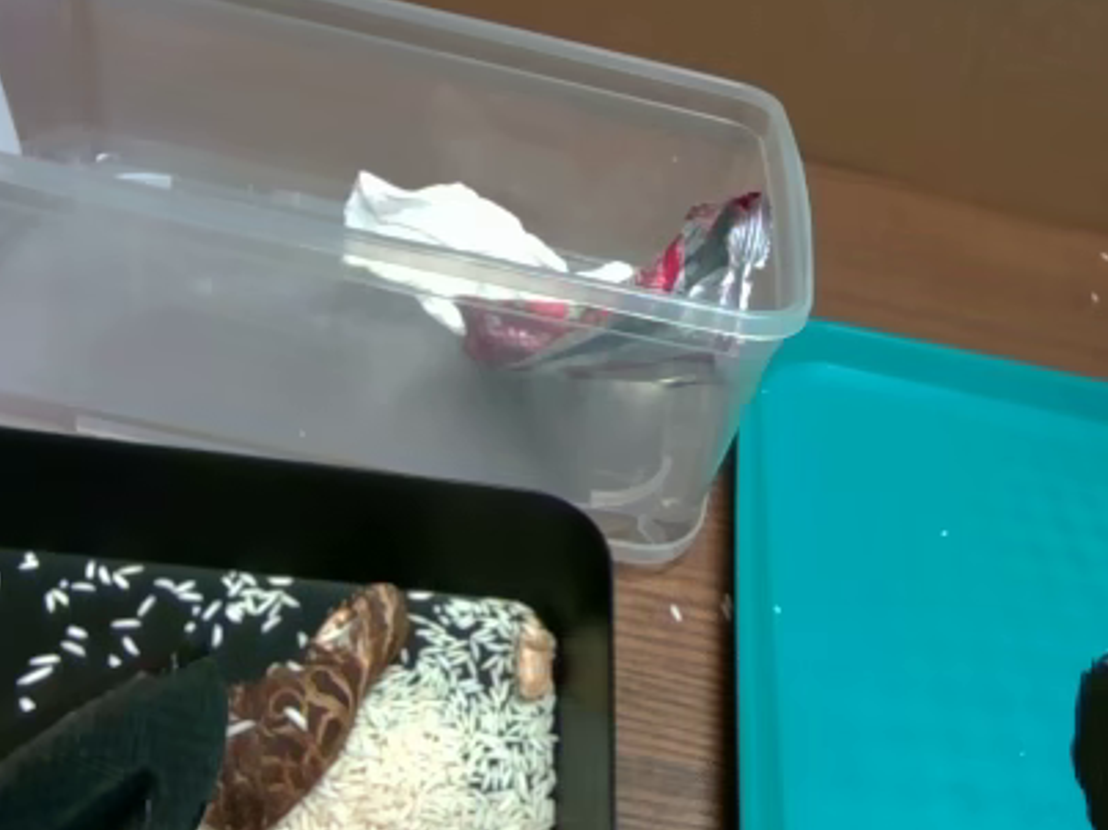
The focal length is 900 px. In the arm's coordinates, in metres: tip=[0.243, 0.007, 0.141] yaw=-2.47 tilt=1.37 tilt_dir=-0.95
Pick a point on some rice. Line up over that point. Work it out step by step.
Rice: at (435, 792)
Spot straight below the gripper: below the picture
Gap right in the picture: about -0.022 m
Gap up in the picture: about 0.059 m
Picture right, in the arm's axes = (cos(yaw), sin(yaw)) = (cos(-2.47), sin(-2.47)) = (-0.783, -0.622)
Picture up, in the arm's axes = (-sin(yaw), cos(yaw)) = (0.622, -0.783)
Move = gap right * picture right + gap up * picture up = -0.022 * (-0.783, -0.622) + 0.059 * (0.622, -0.783) = (0.054, -0.033) m
Goal = tip + move = (0.243, 0.007) + (0.054, -0.033) = (0.297, -0.026) m
Distance to move = sqrt(0.054^2 + (-0.033)^2) = 0.063 m
Lined up already (within 0.02 m)? 0.063 >= 0.02, so no
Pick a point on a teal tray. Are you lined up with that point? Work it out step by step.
Teal tray: at (1010, 518)
Spot straight below the gripper: below the picture
Gap right in the picture: about 0.183 m
Gap up in the picture: about 0.197 m
Picture right, in the arm's axes = (cos(yaw), sin(yaw)) = (cos(-2.47), sin(-2.47)) = (-0.783, -0.622)
Picture up, in the arm's axes = (-sin(yaw), cos(yaw)) = (0.622, -0.783)
Move = gap right * picture right + gap up * picture up = 0.183 * (-0.783, -0.622) + 0.197 * (0.622, -0.783) = (-0.021, -0.268) m
Goal = tip + move = (0.243, 0.007) + (-0.021, -0.268) = (0.222, -0.261) m
Distance to move = sqrt((-0.021)^2 + (-0.268)^2) = 0.269 m
Lined up (within 0.02 m)? 0.269 >= 0.02, so no
